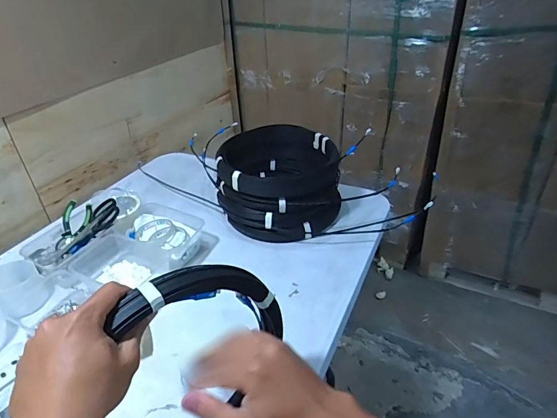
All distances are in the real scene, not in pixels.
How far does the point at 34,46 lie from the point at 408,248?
1.524 m

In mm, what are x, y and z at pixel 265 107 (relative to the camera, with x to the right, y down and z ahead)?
(-57, -450, 1640)

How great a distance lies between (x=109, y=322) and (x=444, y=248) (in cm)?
151.4

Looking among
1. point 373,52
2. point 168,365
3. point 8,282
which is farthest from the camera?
point 373,52

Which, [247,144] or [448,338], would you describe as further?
[448,338]

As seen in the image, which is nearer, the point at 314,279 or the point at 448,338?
the point at 314,279

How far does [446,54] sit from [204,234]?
95.3cm

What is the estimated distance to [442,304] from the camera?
1.451 m

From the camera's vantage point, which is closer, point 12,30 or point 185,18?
point 12,30

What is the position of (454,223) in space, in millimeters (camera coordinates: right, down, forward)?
(687, 58, 1483)

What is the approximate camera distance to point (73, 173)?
107.4 centimetres

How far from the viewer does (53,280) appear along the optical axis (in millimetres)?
736

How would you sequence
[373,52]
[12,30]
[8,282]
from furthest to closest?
1. [373,52]
2. [12,30]
3. [8,282]

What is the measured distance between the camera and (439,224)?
1.527 metres

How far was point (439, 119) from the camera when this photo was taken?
130.8cm

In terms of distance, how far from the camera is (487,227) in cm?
140.8

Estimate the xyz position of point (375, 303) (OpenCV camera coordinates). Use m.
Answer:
(0.409, 0.402, 1.590)

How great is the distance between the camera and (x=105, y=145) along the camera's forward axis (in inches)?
45.16

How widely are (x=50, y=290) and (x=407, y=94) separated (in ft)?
4.102

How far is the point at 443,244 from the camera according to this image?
157.1 cm

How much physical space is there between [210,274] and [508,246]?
1377mm

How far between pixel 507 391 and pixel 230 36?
1.635 meters

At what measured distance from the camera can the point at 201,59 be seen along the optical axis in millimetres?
1465
